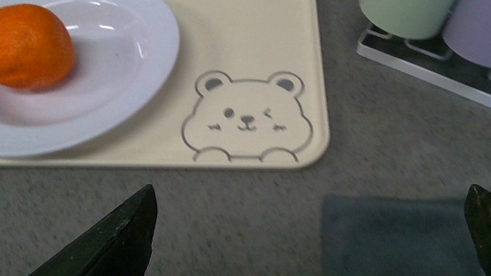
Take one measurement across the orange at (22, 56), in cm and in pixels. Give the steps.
Real span ≈ 7.3 cm
Opposite edges: (22, 4), (22, 88)
Apparent span = 88 - 4 = 84 px
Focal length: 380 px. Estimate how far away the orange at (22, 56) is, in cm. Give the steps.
Distance = focal length · real span / apparent span = 380 · 7.3 / 84 = 33.0 cm
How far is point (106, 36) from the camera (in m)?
0.406
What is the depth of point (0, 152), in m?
0.289
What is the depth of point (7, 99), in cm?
34.8
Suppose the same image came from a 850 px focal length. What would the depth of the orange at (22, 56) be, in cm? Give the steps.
Distance = focal length · real span / apparent span = 850 · 7.3 / 84 = 73.9 cm
